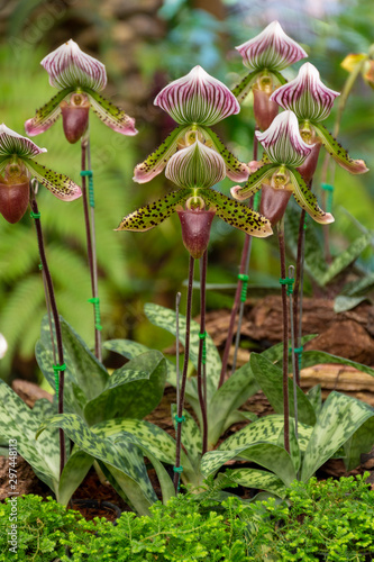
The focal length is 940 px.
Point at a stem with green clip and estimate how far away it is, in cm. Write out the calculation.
Location: (55, 317)
Endpoints: (35, 180), (62, 470)
Span in pixels = √((62 − 35)² + (470 − 180)²) = 291 px
Physical span ≈ 18.9 cm
Distance from the camera = focal length × physical span / span in pixels = 940 × 18.9 / 291 = 61.1 cm
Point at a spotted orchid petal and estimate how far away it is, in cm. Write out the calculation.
Location: (198, 99)
Endpoints: (156, 97), (238, 103)
Span in pixels = √((238 − 156)² + (103 − 97)²) = 82 px
Physical span ≈ 4.8 cm
Distance from the camera = focal length × physical span / span in pixels = 940 × 4.8 / 82 = 55.0 cm
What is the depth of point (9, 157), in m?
0.566
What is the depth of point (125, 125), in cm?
66.1
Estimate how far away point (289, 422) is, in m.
0.623
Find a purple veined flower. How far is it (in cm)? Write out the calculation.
Location: (197, 196)
Endpoints: (124, 217), (268, 221)
Span in pixels = √((268 − 124)² + (221 − 217)²) = 144 px
Physical span ≈ 8.7 cm
Distance from the camera = focal length × physical span / span in pixels = 940 × 8.7 / 144 = 56.8 cm
